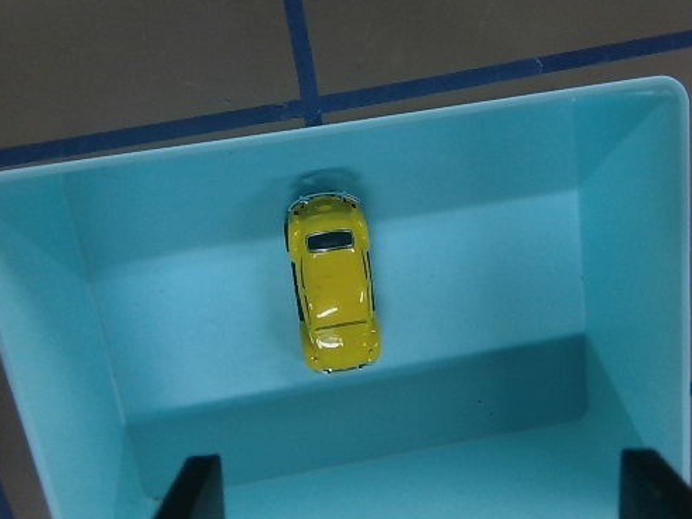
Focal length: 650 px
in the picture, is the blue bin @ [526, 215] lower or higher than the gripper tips higher
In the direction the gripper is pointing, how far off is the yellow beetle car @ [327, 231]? 0.201m
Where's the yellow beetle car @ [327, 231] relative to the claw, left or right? left
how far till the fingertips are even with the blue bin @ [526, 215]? 0.247m
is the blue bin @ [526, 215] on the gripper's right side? yep
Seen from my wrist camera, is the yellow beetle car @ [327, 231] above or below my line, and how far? up: 0.040m
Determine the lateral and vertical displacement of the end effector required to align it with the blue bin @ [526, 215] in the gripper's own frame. right: 0.085m, then up: 0.045m
